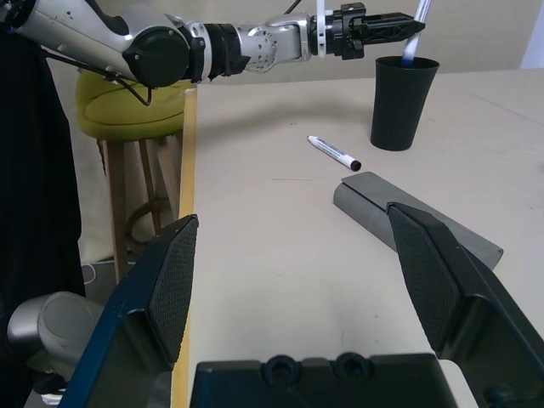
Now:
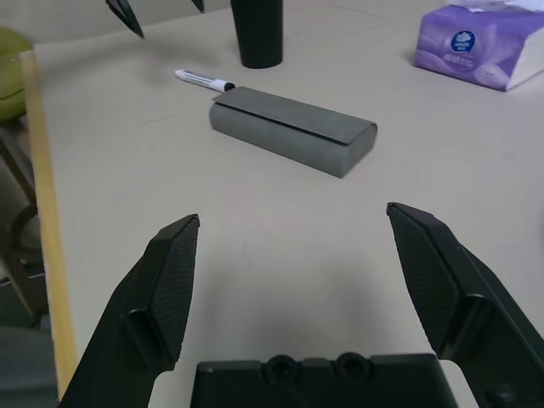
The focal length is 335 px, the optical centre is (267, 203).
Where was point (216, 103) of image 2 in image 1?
[343, 183]
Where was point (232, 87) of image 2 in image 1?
[359, 166]
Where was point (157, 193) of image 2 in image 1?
[274, 254]
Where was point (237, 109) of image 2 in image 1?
[362, 194]
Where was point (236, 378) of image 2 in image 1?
on the gripper
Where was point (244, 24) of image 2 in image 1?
[384, 110]
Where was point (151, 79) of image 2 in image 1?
[286, 138]
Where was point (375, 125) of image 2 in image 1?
[501, 251]
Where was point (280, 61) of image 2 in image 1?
[408, 147]
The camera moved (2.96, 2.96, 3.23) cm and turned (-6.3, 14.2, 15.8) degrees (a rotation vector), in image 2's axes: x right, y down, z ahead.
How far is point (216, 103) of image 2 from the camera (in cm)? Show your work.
Same point in image 1: (343, 183)
Lens distortion: small
Without the rotation = (343, 183) rotated by (6.3, -14.2, -15.8) degrees = (247, 138)
Shift in y = 138 − 103 = 35 px
Pixels from centre = 138 − 203 = -65 px
Depth = (focal length × move down − pixels from centre × move ahead) ÷ shift = (335 × 2.96 − (-65) × 3.23) ÷ 35 = (991.6 − (-209.95)) ÷ 35 = 1201.55 ÷ 35 = 34.3 cm
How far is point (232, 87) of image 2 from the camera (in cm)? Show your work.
Same point in image 1: (359, 166)
Lens distortion: small
Without the rotation = (359, 166) rotated by (6.3, -14.2, -15.8) degrees = (257, 118)
Shift in y = 118 − 87 = 31 px
Pixels from centre = 118 − 203 = -85 px
Depth = (focal length × move down − pixels from centre × move ahead) ÷ shift = (335 × 2.96 − (-85) × 3.23) ÷ 31 = (991.6 − (-274.55)) ÷ 31 = 1266.15 ÷ 31 = 40.8 cm
